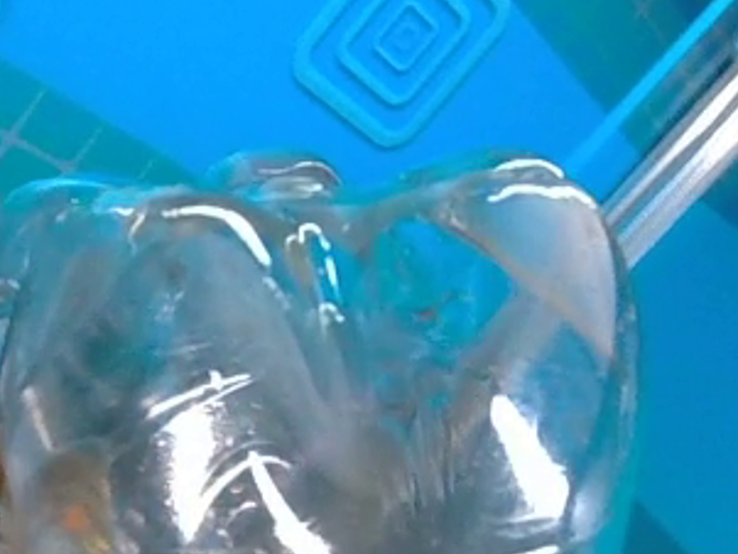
farther from lens, pixel (275, 420) or pixel (87, 52): pixel (87, 52)
pixel (57, 511) distance from viewpoint (inches): 2.5
pixel (280, 520) range from camera (inches): 2.5
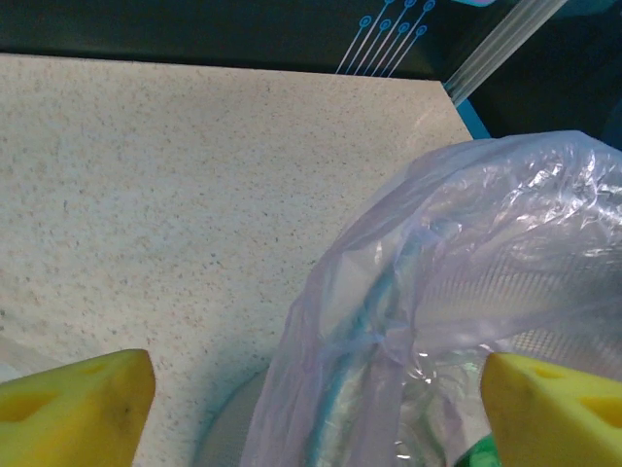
farther from lens, pixel (270, 110) or pixel (82, 21): pixel (270, 110)
pixel (319, 237) distance from viewpoint (inches): 17.2
pixel (213, 85) range from camera (inches): 18.6
